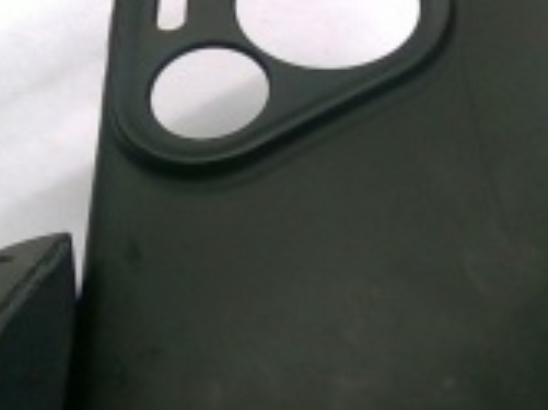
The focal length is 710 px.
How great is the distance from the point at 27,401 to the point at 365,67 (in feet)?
0.20

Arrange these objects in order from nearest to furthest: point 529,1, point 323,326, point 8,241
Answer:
point 323,326 < point 529,1 < point 8,241

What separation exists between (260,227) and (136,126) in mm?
22

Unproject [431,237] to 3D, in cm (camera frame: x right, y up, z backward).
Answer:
(1.9, -0.4, -8.8)

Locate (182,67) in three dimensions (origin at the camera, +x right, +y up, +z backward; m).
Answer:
(-0.024, 0.036, -0.190)

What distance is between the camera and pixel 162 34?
0.10m

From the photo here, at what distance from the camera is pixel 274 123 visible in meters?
0.10

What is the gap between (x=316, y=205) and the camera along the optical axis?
9.0 centimetres

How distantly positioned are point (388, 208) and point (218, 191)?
22 mm

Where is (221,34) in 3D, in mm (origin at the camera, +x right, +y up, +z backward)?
(-7, 24, -103)

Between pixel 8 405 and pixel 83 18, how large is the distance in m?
0.15

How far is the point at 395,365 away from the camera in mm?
81

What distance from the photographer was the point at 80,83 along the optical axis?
18.5cm

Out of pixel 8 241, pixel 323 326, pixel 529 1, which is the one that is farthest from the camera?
pixel 8 241

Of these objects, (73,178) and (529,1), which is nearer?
(529,1)

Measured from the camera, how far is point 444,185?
91 mm

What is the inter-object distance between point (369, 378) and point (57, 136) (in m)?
0.12

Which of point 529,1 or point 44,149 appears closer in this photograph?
point 529,1

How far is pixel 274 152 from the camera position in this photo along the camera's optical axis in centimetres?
9.4

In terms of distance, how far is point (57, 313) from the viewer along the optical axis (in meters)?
0.08

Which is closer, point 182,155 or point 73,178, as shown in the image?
point 182,155

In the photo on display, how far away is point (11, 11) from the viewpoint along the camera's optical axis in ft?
0.64
